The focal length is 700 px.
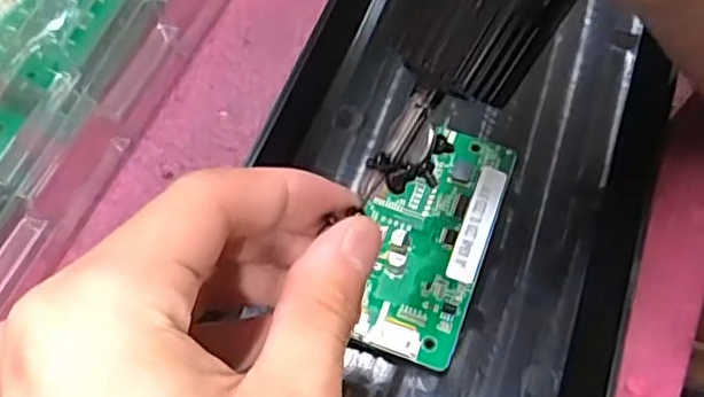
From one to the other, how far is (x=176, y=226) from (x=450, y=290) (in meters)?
0.136

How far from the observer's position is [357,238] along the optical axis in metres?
0.169

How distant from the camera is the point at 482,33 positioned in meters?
0.142

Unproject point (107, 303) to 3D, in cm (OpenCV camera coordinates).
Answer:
(-4.2, 1.8, 12.0)

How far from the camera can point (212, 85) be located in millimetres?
309

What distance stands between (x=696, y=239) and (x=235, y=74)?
20.3cm

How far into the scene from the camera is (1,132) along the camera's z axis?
0.272 metres

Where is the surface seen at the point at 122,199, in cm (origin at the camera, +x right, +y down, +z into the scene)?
(-9.3, 0.0, 28.2)

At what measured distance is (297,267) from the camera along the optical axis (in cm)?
16.1

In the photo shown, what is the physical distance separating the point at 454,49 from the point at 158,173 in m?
0.176

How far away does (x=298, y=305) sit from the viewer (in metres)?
0.155

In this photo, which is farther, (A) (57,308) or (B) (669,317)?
(B) (669,317)

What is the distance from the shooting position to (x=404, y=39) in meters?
0.149

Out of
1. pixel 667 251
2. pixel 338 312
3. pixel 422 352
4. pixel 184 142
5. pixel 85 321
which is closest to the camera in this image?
pixel 85 321

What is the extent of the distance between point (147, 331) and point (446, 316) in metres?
0.144

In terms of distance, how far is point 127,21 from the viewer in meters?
0.284

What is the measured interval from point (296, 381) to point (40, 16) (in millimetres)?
231

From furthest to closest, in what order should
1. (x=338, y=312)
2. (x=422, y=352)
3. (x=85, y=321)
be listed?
(x=422, y=352), (x=338, y=312), (x=85, y=321)

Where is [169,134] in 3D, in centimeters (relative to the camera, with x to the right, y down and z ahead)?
(-7.8, -2.7, 29.7)

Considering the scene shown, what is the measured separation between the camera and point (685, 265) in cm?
26.6

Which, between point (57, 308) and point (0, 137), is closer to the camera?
point (57, 308)

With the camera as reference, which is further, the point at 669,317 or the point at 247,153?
the point at 247,153

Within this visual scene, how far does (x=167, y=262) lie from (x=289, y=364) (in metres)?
0.033
